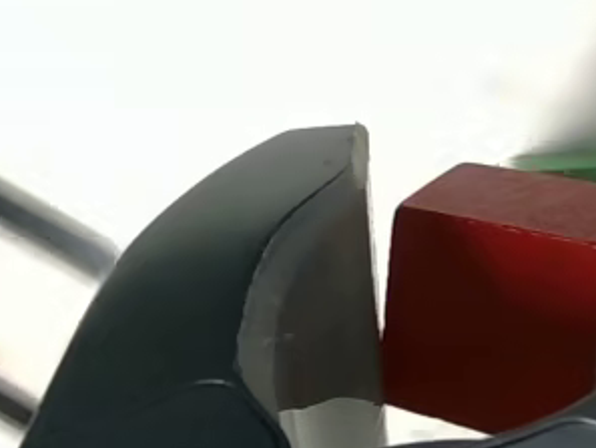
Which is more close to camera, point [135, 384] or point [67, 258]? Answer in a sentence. Point [135, 384] is closer to the camera.
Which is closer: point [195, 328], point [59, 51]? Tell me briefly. Point [195, 328], by the look of it.
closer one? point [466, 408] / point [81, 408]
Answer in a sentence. The closer one is point [81, 408].
